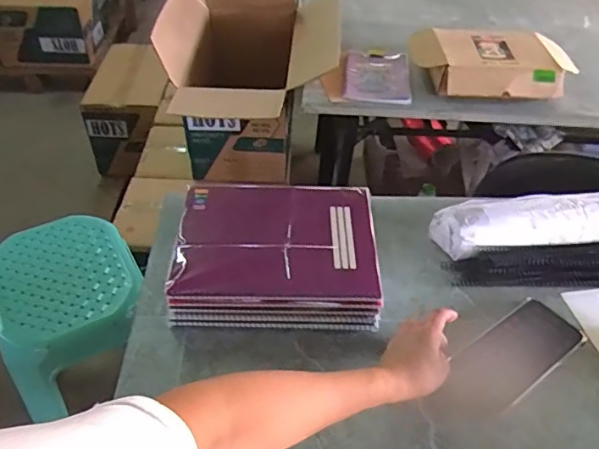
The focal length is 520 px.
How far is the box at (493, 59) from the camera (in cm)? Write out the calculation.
Opposite edges: (412, 61), (577, 67)
True size across the view ≈ 39.6 cm
Size in pixels = √((577 - 412)² + (67 - 61)²) = 165 px
Distance = focal length × true size / size in pixels = 520 × 39.6 / 165 = 124.8 cm
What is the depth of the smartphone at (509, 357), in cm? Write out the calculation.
Opposite edges: (448, 411), (564, 319)
True size across the view ≈ 17.1 cm
Size in pixels = √((564 - 448)² + (411 - 319)²) = 148 px
Distance = focal length × true size / size in pixels = 520 × 17.1 / 148 = 60.1 cm
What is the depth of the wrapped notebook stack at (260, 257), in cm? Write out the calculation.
Opposite edges: (169, 265), (380, 270)
True size across the view ≈ 27.5 cm
Size in pixels = √((380 - 169)² + (270 - 265)²) = 211 px
Distance = focal length × true size / size in pixels = 520 × 27.5 / 211 = 67.8 cm
